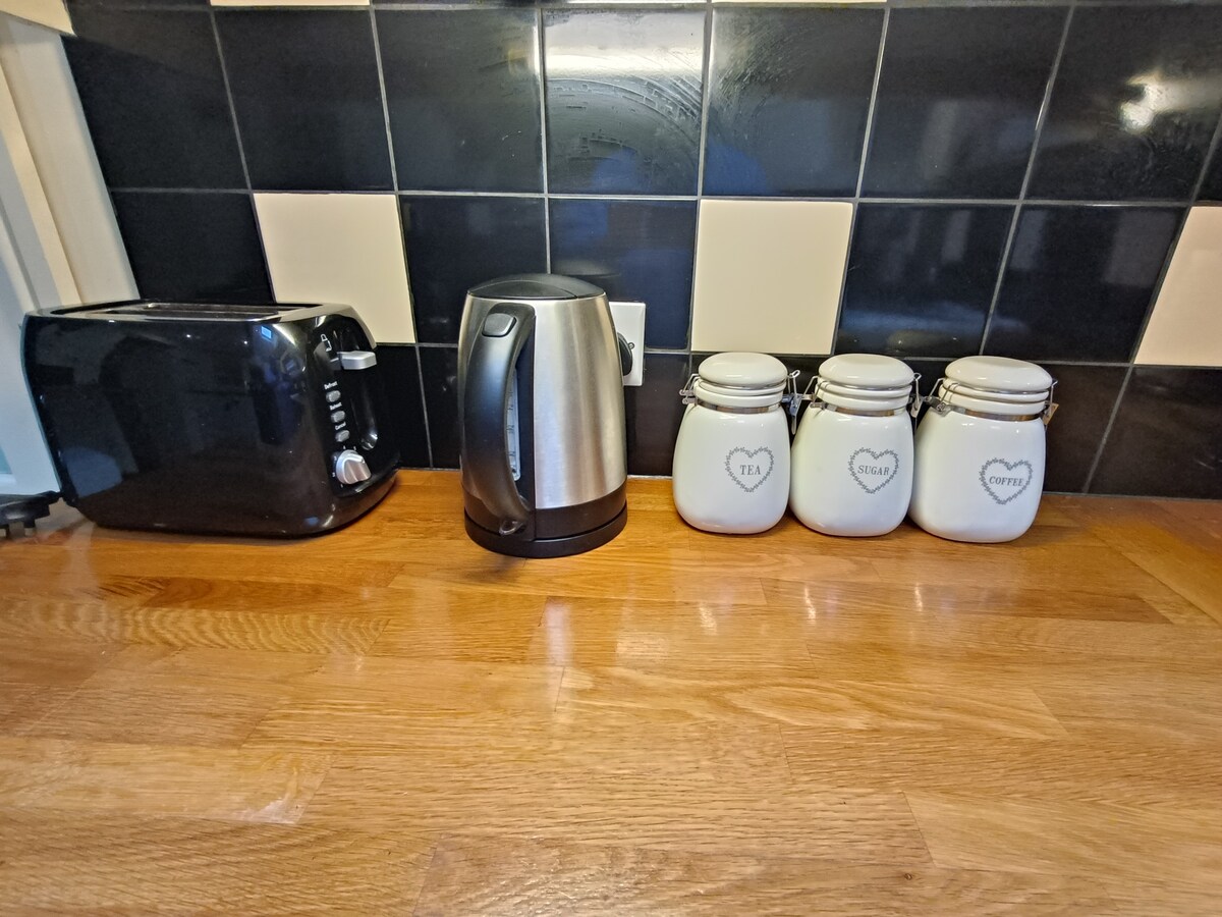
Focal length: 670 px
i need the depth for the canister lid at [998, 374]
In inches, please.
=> Roughly 22.5 in.
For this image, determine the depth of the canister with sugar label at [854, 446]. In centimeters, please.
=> Roughly 58.9 cm.
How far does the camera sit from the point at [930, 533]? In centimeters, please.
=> Roughly 62.9 cm.
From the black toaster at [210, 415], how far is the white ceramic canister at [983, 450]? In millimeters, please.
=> Roughly 657 mm.
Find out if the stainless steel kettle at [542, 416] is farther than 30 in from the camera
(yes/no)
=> No.
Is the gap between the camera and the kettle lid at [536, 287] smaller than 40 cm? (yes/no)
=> No.
